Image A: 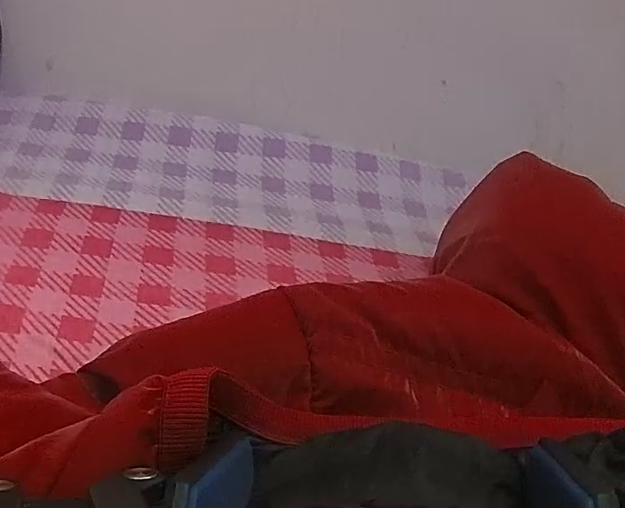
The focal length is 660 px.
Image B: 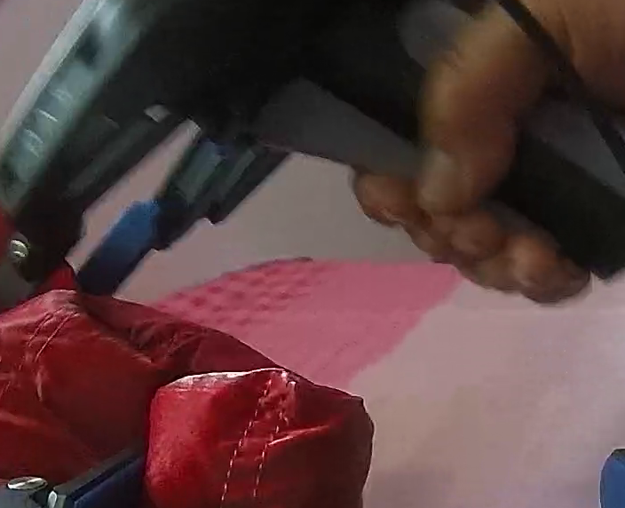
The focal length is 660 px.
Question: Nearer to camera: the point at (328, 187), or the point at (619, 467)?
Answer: The point at (619, 467)

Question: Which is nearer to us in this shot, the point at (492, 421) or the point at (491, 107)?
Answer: The point at (491, 107)

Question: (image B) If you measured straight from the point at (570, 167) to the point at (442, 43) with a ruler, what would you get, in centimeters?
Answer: 4.7 cm

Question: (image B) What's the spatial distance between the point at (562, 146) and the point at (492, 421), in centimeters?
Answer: 19.4 cm

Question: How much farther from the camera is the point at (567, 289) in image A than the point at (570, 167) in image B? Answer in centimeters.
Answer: 3.1 cm

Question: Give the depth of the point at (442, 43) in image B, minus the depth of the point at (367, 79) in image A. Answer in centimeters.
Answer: -16.2 cm

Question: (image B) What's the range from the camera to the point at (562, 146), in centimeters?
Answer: 16.5 cm

